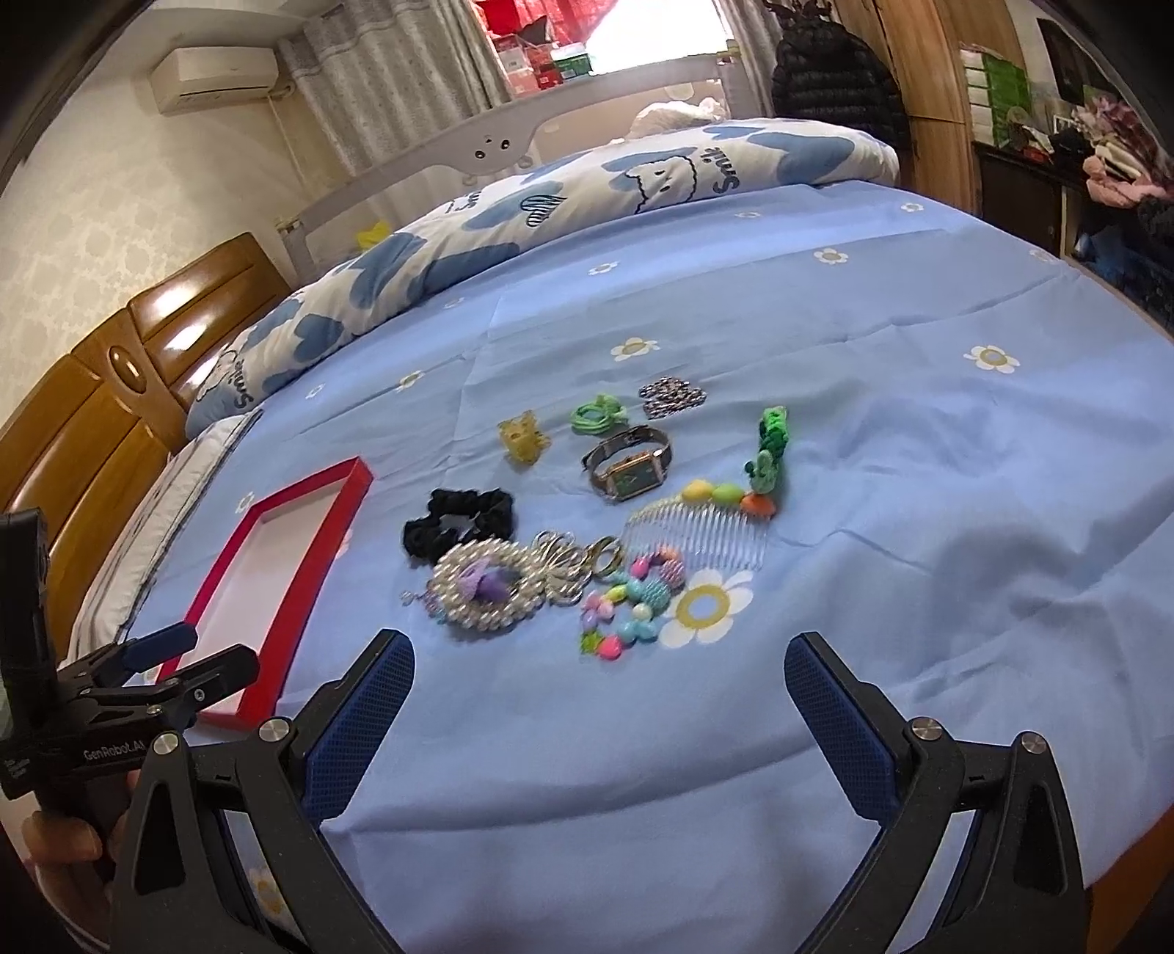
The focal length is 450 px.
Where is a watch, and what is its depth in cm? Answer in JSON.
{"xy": [642, 472], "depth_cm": 27.7}
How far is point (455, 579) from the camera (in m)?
0.235
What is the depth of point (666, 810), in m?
0.141
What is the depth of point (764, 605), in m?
0.185
